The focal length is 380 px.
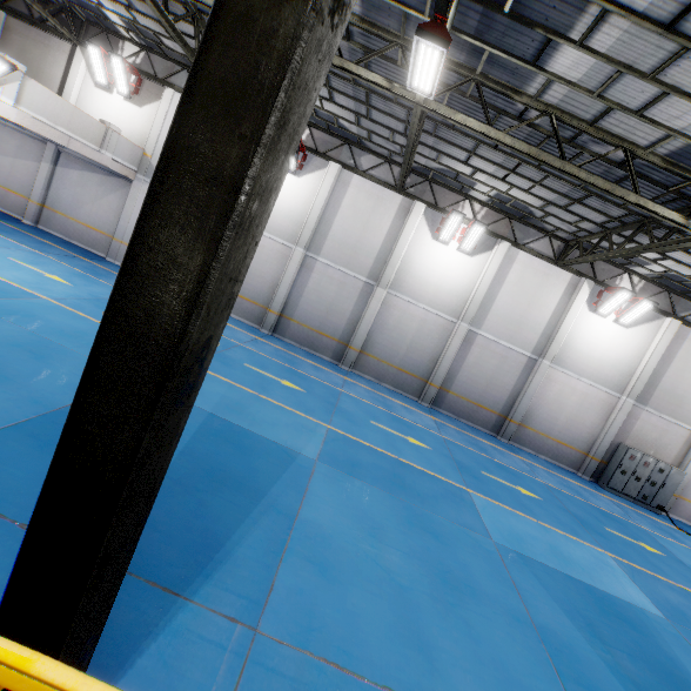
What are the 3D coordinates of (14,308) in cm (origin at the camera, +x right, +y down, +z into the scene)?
(-734, -82, 859)

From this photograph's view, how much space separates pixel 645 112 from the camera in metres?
7.44

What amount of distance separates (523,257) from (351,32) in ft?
36.0

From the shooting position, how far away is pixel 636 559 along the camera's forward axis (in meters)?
10.1

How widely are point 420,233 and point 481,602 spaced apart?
45.6 ft

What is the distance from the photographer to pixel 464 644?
4.78 m

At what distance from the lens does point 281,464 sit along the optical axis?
7.06 m

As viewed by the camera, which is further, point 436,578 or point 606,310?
point 606,310

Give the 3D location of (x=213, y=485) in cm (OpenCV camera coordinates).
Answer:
(-196, 210, 568)

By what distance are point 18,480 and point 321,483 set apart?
4327mm

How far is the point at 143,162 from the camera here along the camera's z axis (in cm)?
1688

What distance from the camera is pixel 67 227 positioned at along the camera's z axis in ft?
58.3

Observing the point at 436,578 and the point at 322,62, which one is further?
the point at 436,578

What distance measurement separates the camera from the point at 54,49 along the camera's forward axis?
16794 millimetres

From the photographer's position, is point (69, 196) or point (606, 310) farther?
point (69, 196)

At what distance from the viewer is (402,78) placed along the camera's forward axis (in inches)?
398

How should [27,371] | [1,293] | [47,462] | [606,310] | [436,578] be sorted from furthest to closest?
[606,310], [1,293], [27,371], [436,578], [47,462]

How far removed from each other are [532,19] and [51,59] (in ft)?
66.7

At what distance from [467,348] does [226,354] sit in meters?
10.5

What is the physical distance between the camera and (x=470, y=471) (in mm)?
11175

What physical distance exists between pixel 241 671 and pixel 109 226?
1921cm

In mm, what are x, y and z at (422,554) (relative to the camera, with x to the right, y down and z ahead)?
(1297, 3482, 6247)

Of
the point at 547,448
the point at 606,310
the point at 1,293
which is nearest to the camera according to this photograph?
the point at 1,293
